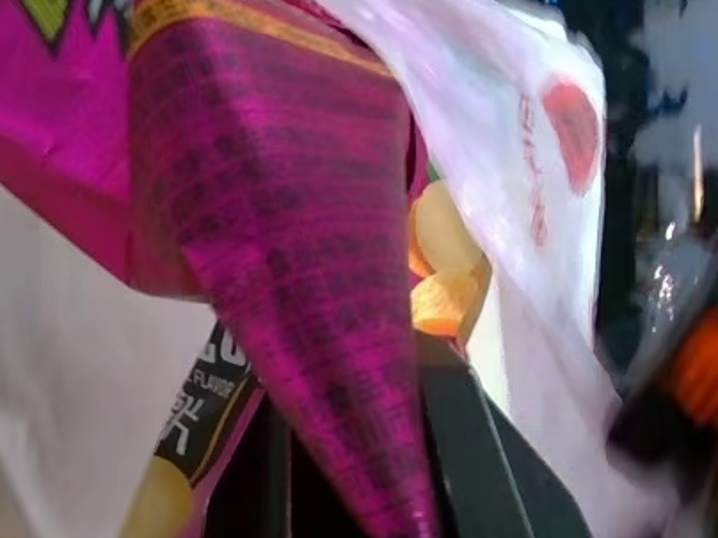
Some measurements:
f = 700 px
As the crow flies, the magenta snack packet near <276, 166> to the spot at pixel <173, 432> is 6 cm.
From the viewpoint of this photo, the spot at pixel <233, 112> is 6 cm away.
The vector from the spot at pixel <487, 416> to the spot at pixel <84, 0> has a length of 7 cm.
